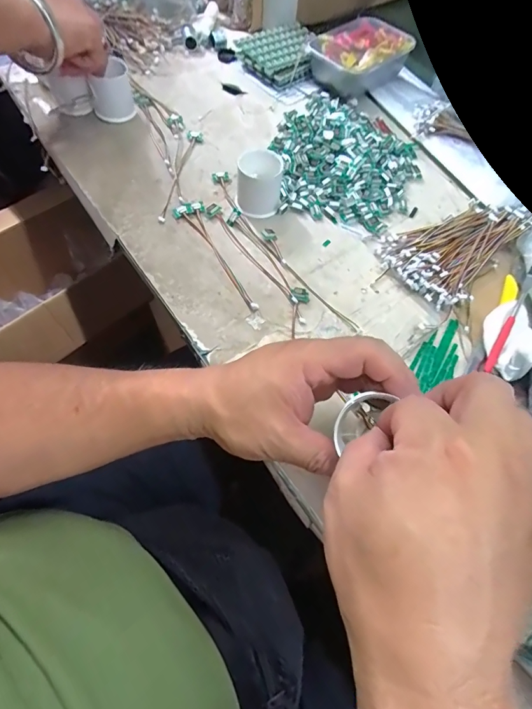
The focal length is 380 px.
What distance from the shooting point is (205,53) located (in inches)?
23.46

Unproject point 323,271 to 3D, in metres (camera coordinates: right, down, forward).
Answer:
(0.064, -0.092, 0.425)

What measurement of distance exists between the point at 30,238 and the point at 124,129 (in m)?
0.586

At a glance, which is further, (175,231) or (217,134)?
(217,134)

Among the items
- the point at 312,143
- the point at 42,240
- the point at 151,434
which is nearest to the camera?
the point at 151,434

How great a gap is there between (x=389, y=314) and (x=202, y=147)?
1.064ft

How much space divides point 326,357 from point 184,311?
0.667ft

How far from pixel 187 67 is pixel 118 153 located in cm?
21.8

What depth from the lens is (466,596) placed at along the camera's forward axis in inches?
5.29

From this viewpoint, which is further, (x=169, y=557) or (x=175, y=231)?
(x=175, y=231)

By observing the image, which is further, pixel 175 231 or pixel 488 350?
pixel 175 231

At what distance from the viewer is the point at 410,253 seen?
0.418 metres

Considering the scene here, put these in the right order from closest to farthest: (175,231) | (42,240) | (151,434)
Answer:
(151,434)
(175,231)
(42,240)

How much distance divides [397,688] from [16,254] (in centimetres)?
112.1

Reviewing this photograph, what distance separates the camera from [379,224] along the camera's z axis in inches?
17.81

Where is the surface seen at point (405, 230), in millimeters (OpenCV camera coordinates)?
(166, -147, 456)

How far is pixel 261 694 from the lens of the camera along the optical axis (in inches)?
11.46

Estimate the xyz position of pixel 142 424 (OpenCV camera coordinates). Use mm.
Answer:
(-87, 50, 272)

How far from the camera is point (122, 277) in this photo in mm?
886

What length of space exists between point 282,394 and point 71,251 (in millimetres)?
1016

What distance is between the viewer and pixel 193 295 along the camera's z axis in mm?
398

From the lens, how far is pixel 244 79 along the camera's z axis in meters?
0.575

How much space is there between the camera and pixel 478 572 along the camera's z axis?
13.5 centimetres
